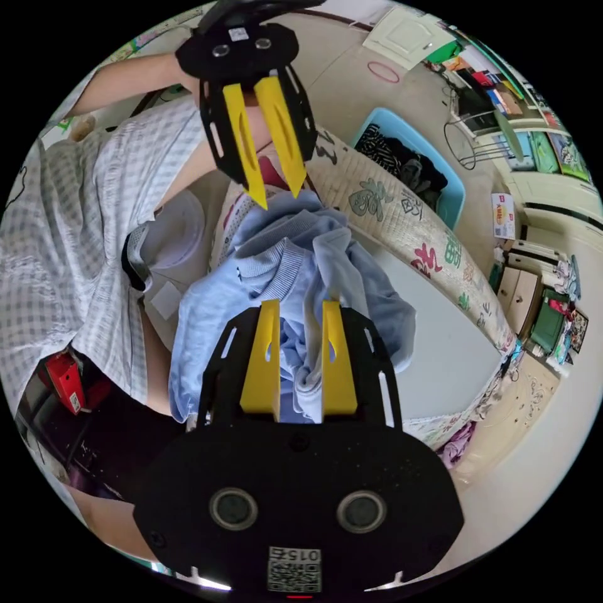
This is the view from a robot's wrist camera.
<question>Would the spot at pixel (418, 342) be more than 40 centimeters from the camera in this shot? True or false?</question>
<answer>True</answer>
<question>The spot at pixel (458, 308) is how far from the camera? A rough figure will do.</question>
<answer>Close to 63 centimeters.</answer>
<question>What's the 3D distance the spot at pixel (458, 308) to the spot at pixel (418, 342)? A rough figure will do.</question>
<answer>Around 28 centimeters, point to point.</answer>
